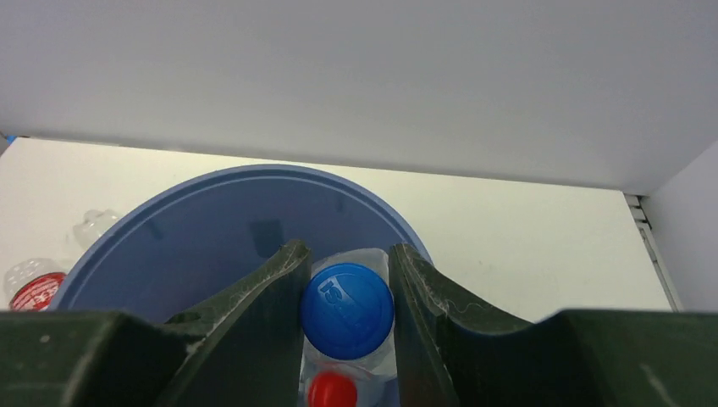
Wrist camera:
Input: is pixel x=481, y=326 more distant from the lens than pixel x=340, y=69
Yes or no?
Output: no
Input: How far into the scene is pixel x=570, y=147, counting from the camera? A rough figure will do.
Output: approximately 23 in
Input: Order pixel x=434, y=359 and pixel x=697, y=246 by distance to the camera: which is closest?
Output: pixel x=434, y=359
